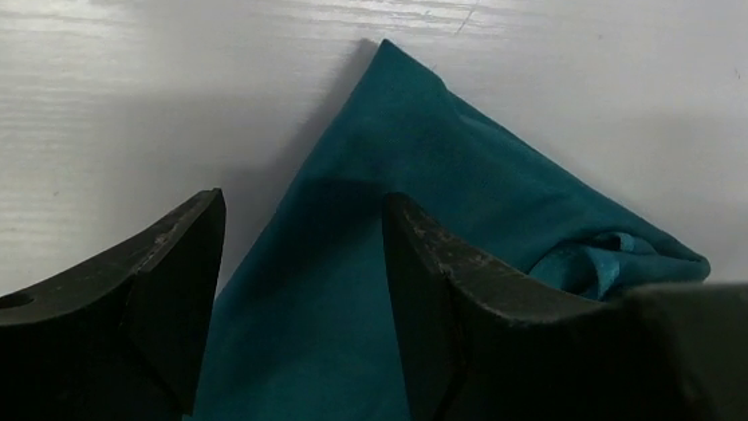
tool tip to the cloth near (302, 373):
0.066 m
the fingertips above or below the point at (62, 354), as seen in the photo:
above
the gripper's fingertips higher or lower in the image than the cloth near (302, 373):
higher
